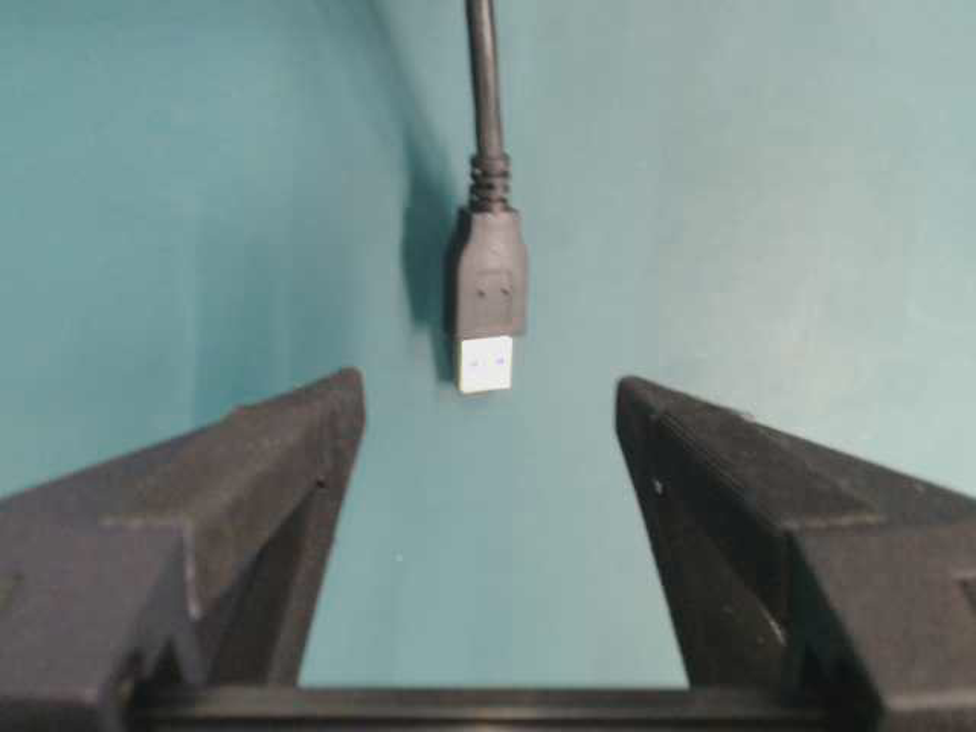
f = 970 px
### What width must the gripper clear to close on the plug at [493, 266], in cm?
approximately 1.4 cm

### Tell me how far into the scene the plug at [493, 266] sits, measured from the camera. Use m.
approximately 0.198 m

